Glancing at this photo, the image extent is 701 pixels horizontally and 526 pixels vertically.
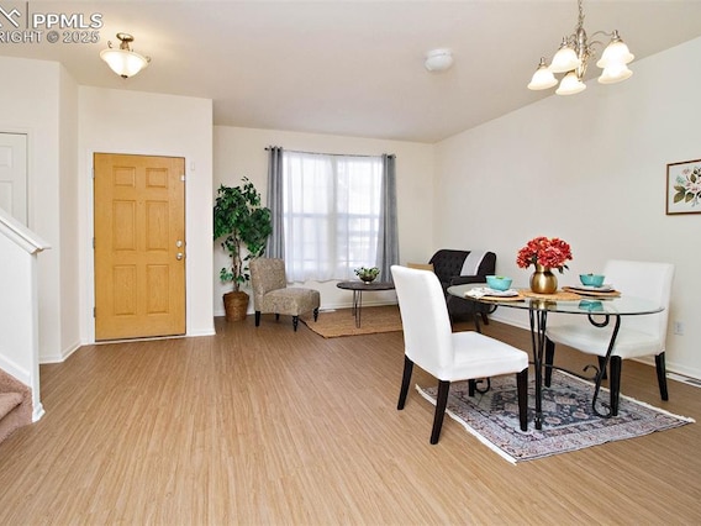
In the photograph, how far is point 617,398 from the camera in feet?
7.97

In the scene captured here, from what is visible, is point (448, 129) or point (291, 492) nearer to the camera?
point (291, 492)

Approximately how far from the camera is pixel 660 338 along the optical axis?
2.60 m

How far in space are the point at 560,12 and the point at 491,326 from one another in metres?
3.40

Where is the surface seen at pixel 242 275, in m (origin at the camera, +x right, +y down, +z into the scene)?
(-1.49, 0.18, 5.46)

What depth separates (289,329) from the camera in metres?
4.85

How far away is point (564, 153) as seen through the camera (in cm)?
429

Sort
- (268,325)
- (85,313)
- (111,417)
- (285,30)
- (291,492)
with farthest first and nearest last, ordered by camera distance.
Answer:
1. (268,325)
2. (85,313)
3. (285,30)
4. (111,417)
5. (291,492)

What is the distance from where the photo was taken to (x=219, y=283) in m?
5.57

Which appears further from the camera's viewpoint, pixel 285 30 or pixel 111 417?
pixel 285 30

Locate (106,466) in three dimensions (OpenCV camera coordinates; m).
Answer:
(-1.17, 0.97, 1.88)

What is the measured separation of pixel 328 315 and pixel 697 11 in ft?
15.3

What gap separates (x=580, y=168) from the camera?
411 centimetres

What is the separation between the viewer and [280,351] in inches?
153

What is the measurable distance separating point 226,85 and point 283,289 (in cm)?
241

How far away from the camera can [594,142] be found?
155 inches

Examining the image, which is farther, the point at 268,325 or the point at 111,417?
the point at 268,325

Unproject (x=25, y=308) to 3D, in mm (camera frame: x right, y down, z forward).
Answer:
(-1905, 264, 2296)

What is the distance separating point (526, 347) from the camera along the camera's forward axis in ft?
13.2

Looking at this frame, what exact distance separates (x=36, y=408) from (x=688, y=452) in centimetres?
360

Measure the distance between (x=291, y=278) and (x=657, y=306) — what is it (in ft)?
14.5

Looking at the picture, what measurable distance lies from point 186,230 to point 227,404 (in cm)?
234

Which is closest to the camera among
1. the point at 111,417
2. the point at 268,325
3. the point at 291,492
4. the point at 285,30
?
the point at 291,492
